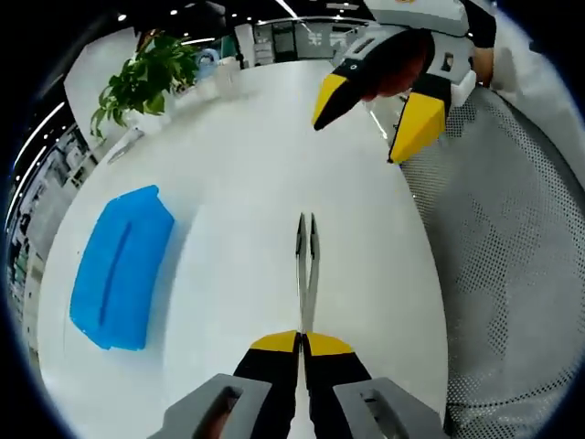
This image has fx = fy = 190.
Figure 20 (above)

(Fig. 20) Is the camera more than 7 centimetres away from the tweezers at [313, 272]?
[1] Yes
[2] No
1
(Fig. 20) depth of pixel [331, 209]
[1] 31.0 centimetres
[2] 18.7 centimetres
2
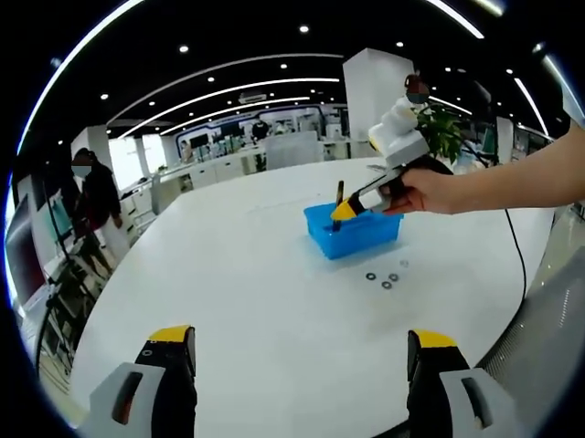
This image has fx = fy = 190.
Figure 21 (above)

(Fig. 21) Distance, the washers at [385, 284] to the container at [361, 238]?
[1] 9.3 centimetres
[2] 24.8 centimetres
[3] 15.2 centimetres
1
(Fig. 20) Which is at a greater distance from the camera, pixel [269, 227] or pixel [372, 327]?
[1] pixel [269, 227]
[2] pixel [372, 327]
1
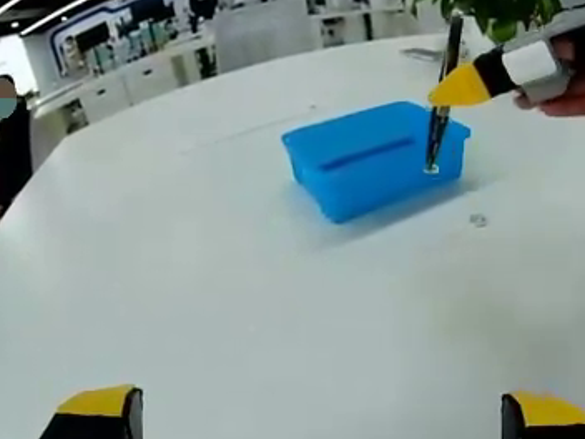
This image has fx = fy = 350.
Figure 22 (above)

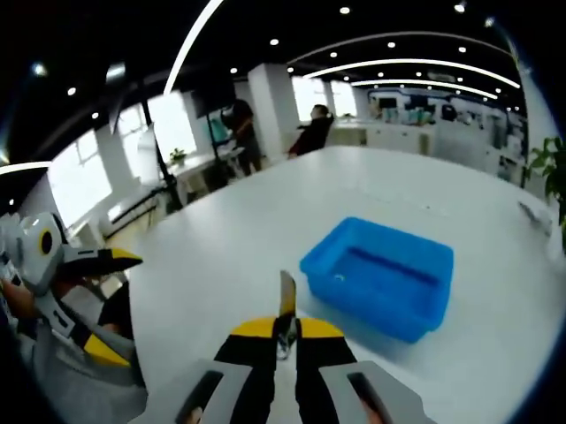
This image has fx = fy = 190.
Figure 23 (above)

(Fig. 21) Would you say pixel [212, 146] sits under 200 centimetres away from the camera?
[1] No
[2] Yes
1
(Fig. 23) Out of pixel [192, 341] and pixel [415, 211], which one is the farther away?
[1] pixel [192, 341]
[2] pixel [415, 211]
2
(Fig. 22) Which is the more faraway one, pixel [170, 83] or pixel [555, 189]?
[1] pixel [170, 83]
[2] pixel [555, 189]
1
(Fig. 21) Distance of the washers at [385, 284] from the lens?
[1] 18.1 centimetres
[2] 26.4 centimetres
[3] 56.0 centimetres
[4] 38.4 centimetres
2
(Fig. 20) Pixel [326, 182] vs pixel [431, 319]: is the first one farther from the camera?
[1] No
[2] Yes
2
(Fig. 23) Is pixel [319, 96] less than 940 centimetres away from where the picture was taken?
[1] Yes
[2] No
1
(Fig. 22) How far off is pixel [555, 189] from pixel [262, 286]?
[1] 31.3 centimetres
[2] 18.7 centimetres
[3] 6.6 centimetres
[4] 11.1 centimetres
1
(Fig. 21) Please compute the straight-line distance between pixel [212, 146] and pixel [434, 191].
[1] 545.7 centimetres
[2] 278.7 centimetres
1
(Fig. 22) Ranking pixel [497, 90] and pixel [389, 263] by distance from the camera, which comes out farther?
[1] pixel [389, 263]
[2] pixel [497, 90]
1
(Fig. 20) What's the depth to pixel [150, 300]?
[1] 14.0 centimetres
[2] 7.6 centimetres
1
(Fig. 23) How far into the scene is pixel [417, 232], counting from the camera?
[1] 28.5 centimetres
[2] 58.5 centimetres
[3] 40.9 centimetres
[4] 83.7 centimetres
1
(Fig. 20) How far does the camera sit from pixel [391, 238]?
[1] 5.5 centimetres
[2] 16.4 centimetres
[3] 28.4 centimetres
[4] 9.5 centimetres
2
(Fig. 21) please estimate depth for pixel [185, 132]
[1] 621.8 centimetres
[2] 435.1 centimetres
2
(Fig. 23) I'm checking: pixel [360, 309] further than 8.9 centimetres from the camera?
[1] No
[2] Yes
2
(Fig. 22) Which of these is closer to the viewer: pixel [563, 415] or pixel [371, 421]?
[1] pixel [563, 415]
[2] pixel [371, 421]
1
